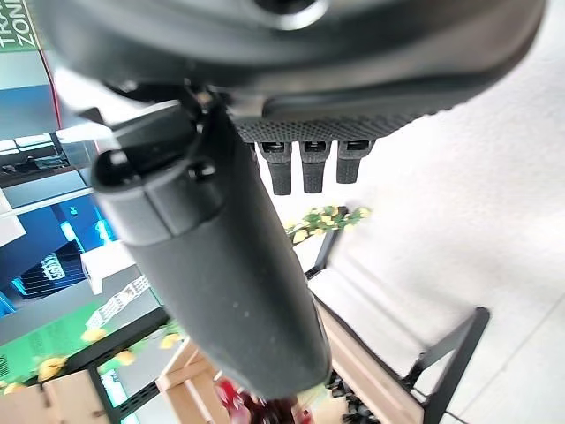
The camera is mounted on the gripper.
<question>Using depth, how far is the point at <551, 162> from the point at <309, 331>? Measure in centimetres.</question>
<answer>roughly 60.6 cm</answer>
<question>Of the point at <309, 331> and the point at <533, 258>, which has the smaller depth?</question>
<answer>The point at <309, 331> sits closer.</answer>
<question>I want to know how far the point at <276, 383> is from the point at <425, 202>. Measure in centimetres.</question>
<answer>Around 65.4 cm.</answer>
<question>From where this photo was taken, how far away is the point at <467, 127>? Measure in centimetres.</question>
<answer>Looks like 52.1 cm.</answer>
